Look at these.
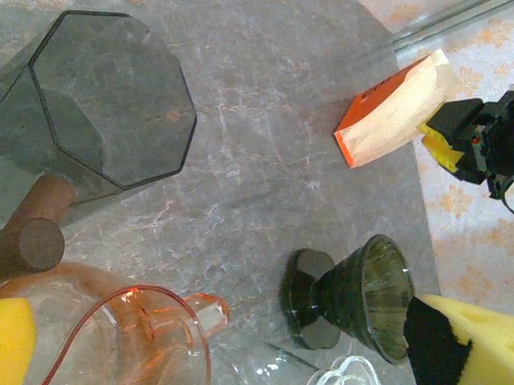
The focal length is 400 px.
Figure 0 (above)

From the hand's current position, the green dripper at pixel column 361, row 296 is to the right.
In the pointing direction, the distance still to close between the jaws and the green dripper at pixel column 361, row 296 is 17cm.
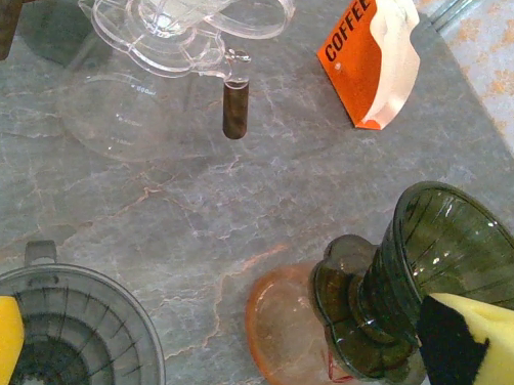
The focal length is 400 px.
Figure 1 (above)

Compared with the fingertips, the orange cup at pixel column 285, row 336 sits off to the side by 5cm right.
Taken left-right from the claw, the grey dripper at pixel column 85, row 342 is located 7cm left.
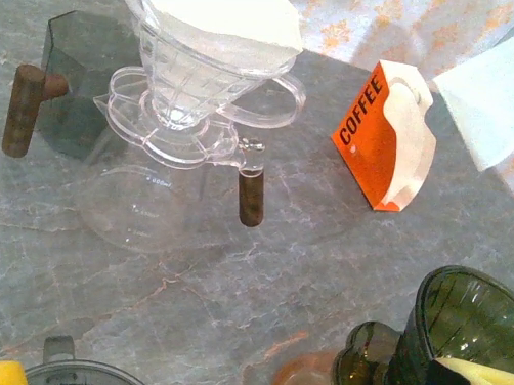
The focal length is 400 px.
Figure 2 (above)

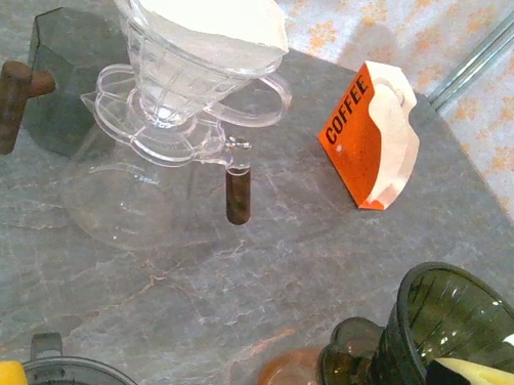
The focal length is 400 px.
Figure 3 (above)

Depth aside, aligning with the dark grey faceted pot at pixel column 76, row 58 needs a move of 12cm left and 6cm up.
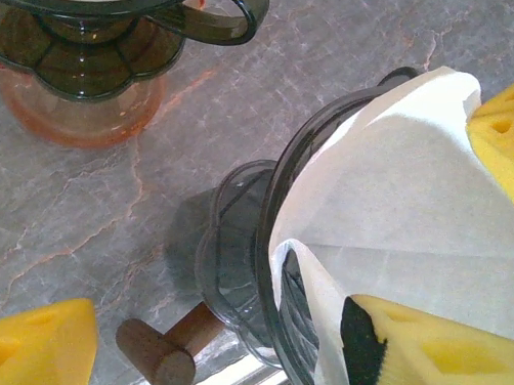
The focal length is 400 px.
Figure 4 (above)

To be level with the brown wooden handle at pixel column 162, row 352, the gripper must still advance 5cm.
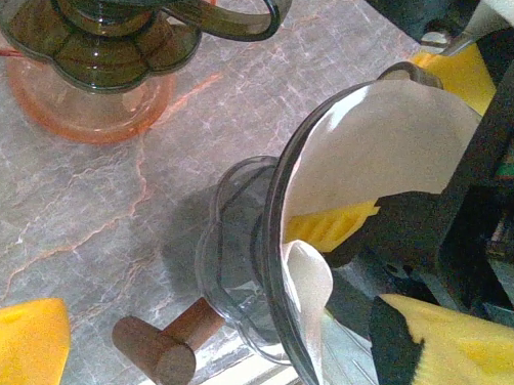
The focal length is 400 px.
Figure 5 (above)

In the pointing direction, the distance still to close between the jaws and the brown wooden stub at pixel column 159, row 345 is 5cm.
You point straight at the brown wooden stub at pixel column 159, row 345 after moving 3cm left and 7cm down.
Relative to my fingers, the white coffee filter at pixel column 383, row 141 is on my right.
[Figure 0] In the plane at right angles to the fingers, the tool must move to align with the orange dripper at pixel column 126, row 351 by 6cm left and 14cm down.
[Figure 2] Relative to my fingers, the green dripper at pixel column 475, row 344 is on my right.
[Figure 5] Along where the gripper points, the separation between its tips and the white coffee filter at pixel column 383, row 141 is 5cm.
